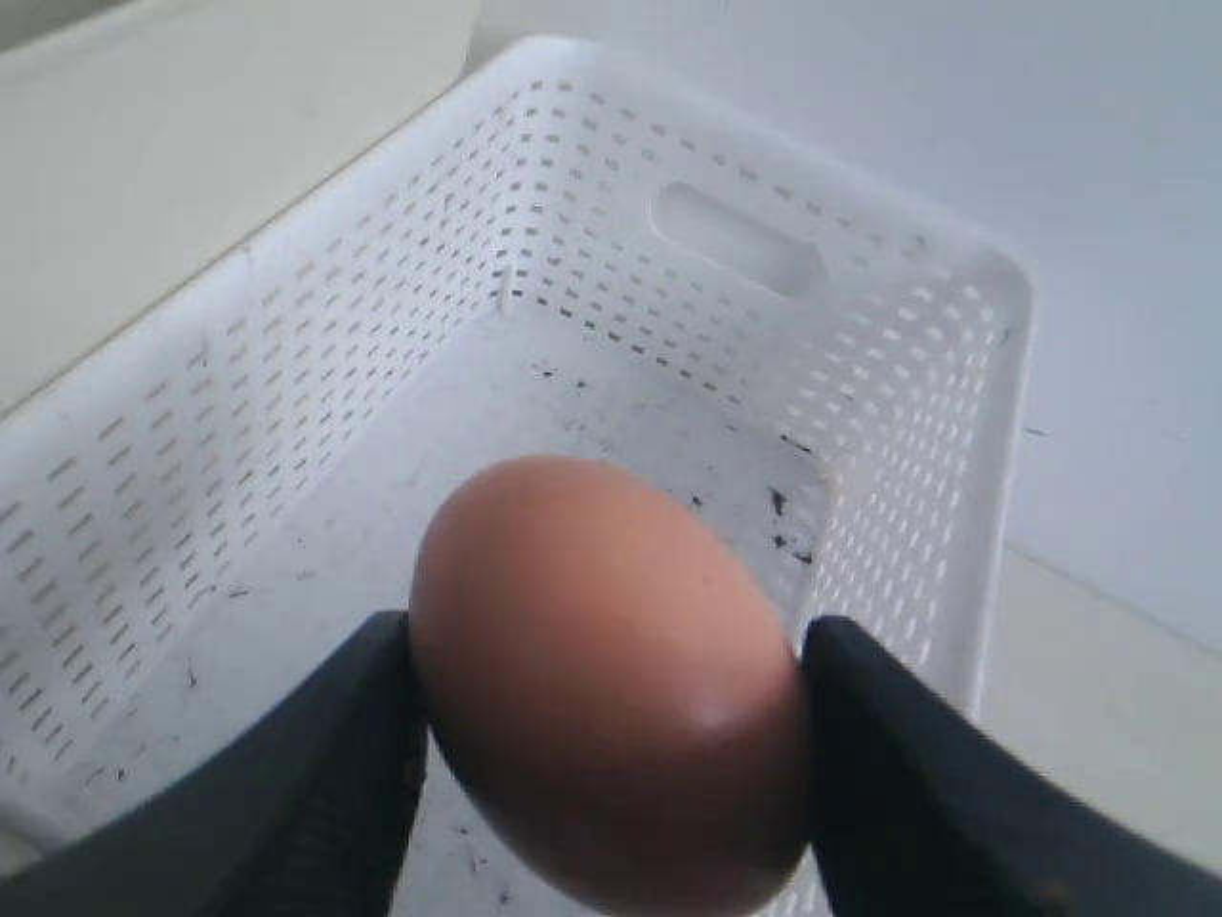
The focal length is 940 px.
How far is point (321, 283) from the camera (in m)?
0.191
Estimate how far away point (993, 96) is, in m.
0.220
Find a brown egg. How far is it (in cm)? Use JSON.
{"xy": [608, 669], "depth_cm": 9.4}
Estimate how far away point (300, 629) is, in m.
0.215
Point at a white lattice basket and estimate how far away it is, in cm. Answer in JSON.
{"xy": [583, 262], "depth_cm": 28.4}
